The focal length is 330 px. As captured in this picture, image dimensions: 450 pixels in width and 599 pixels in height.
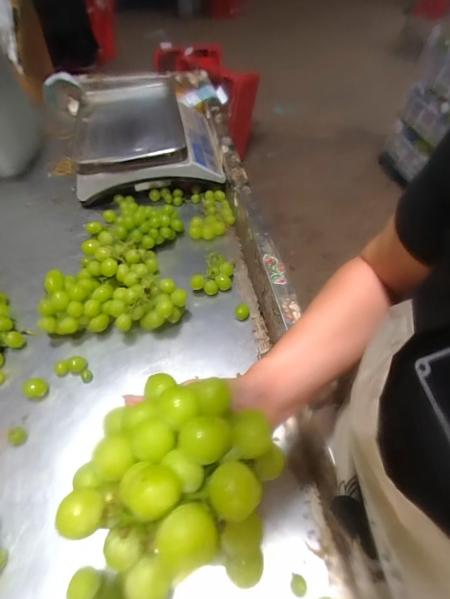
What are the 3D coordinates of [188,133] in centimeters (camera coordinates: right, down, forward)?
(-8.4, -38.0, 75.9)

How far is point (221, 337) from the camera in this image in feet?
1.826

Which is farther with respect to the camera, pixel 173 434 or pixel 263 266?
pixel 263 266

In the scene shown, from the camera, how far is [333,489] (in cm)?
37.4

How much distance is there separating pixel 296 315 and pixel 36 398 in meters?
0.391

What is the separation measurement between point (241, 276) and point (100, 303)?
258mm

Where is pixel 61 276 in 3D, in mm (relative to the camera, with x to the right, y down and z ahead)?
(-253, -35, 512)

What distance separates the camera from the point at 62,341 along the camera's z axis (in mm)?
553

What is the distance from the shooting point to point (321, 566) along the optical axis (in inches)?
14.64

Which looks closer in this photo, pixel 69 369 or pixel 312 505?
pixel 312 505

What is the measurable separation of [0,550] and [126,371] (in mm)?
247

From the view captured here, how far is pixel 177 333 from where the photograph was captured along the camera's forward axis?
0.559 meters

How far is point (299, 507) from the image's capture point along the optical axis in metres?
0.408

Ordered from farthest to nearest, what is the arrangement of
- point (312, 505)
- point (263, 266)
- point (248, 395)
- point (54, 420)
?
1. point (263, 266)
2. point (54, 420)
3. point (312, 505)
4. point (248, 395)

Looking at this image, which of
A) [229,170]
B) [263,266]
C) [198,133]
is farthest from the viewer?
[198,133]

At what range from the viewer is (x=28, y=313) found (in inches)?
24.98

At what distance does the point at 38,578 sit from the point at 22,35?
49.20 inches

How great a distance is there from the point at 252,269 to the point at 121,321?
24.7 centimetres

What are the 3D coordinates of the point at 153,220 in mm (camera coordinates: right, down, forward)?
(-136, -151, 631)

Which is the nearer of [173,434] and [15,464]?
[173,434]

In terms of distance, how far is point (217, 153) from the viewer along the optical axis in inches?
30.28

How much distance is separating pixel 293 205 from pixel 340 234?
1.224 feet

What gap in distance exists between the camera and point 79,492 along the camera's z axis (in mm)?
188
